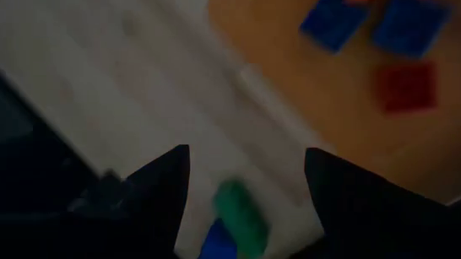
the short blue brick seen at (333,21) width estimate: 3.1 centimeters.
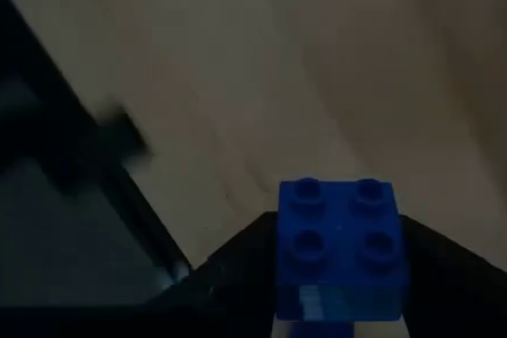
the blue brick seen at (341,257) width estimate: 2.8 centimeters.
